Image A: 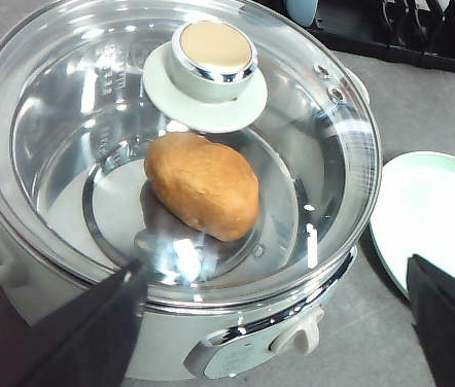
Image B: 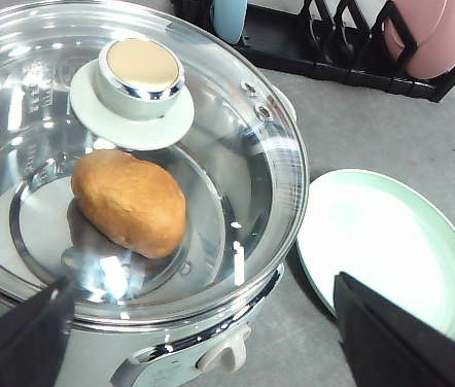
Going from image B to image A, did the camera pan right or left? Left
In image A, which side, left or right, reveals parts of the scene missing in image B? Left
